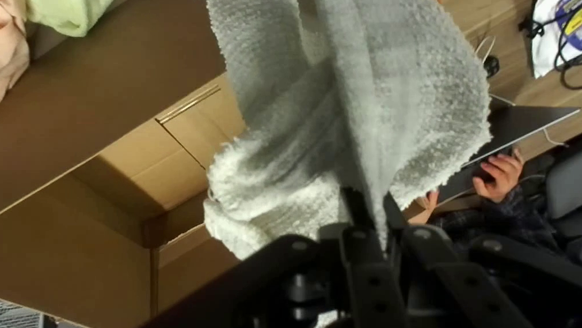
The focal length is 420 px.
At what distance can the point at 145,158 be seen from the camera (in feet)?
2.316

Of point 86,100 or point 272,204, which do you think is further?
point 86,100

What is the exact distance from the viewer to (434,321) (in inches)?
3.71

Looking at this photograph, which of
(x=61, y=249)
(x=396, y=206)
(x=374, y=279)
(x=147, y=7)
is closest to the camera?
(x=374, y=279)

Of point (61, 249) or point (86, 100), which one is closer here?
point (86, 100)

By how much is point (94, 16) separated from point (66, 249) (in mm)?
308

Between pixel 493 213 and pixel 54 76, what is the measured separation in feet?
3.721

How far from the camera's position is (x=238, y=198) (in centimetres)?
16.3

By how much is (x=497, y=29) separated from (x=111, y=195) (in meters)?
0.742

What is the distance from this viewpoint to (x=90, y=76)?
0.450 meters

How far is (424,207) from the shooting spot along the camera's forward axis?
104.0 cm

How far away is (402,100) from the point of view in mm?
148

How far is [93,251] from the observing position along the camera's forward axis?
24.44 inches

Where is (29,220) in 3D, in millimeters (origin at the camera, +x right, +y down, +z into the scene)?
(-335, 72, 542)

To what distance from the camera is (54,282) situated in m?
0.527

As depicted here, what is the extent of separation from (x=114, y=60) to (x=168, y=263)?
39.0cm

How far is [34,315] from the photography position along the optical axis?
75.78 inches

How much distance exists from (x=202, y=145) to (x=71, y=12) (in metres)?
0.299

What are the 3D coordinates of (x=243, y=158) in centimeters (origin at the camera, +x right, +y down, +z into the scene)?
(-1.8, -0.2, 15.9)

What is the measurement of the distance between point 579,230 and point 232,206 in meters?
2.184

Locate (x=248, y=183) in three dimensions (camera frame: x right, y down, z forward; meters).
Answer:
(-0.016, 0.007, 0.160)

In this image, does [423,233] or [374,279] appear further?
[423,233]

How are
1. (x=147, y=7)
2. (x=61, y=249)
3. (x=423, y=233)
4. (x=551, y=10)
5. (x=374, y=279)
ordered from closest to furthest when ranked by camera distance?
(x=374, y=279) < (x=423, y=233) < (x=147, y=7) < (x=61, y=249) < (x=551, y=10)
